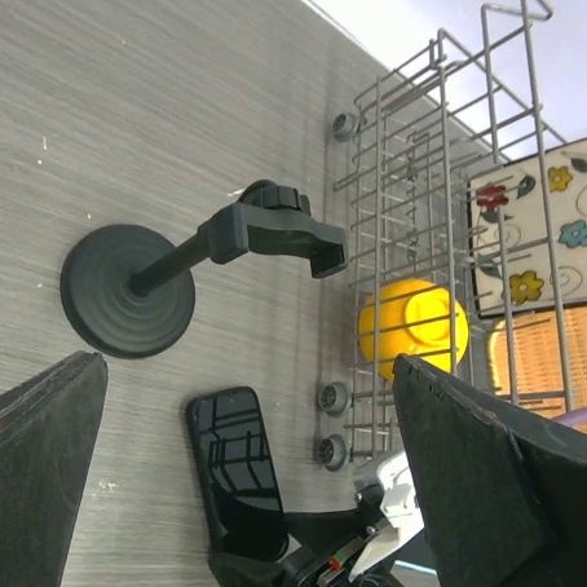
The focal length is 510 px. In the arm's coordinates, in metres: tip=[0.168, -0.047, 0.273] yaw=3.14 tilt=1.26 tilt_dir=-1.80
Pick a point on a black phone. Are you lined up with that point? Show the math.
Black phone: at (225, 424)
Going straight down, the gripper lands at: (28, 421)
Offset right in the image ≈ 0.156 m
Offset up in the image ≈ 0.004 m
Image right, in the arm's axes = (cos(yaw), sin(yaw)) = (cos(3.14), sin(3.14)) = (-1.000, 0.002)
Image up, in the arm's axes = (-sin(yaw), cos(yaw)) = (-0.002, -1.000)
Move = offset right × image right + offset up × image up = 0.156 × (-1.000, 0.002) + 0.004 × (-0.002, -1.000) = (-0.156, -0.004) m
Goal = tip + move = (0.168, -0.047) + (-0.156, -0.004) = (0.012, -0.051) m
Length of the move = √((-0.156)² + (-0.004)²) = 0.156 m
Lined up (within 0.02 m)? 0.156 ≥ 0.02, so no
